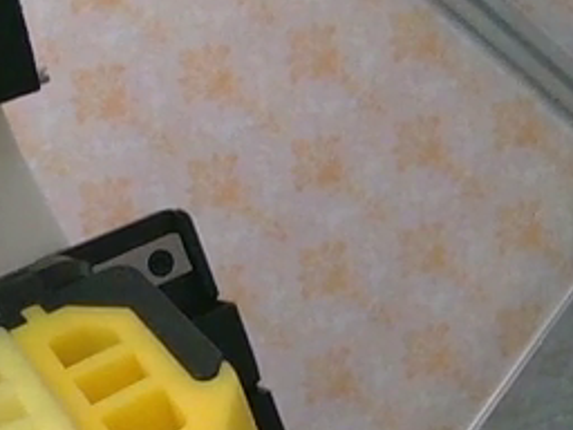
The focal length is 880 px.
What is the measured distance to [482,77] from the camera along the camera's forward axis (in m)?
0.810

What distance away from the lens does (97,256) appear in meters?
0.185

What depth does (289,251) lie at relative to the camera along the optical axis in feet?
2.535

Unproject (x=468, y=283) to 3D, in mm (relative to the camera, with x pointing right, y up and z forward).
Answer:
(163, -63, 812)

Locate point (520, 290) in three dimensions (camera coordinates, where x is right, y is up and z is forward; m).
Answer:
(0.212, -0.070, 0.824)

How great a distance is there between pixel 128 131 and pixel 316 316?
231 millimetres

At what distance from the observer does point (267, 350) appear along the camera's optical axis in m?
0.770

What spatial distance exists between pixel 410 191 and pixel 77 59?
31.3 cm

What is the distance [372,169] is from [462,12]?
0.154 meters

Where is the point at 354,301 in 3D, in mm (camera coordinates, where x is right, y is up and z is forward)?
(59, -77, 787)

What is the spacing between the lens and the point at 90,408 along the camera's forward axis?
0.122m

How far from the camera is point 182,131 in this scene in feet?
2.453

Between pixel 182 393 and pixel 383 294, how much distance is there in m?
0.679

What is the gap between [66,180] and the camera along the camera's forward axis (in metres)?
0.725

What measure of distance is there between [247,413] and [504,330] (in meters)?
0.729

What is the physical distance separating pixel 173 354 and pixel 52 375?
0.019 metres

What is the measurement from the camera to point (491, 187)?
815mm

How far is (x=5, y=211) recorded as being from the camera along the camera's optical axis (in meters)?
0.172
